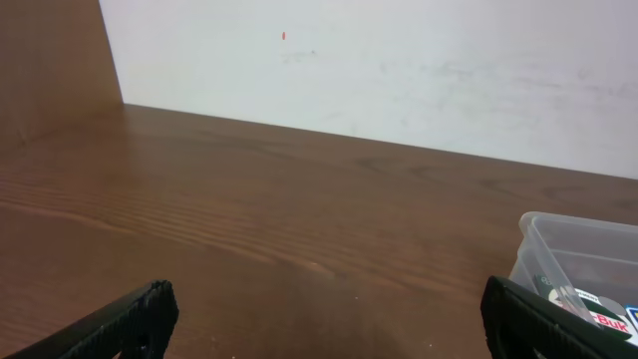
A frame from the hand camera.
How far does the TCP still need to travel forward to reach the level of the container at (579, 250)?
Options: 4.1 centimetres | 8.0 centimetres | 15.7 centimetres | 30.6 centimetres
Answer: 15.7 centimetres
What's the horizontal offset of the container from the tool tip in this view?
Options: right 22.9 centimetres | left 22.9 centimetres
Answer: right 22.9 centimetres
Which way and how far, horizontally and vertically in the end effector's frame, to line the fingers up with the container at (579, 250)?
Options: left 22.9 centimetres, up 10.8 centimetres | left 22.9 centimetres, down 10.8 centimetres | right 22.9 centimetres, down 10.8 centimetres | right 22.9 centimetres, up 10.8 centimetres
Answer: right 22.9 centimetres, down 10.8 centimetres
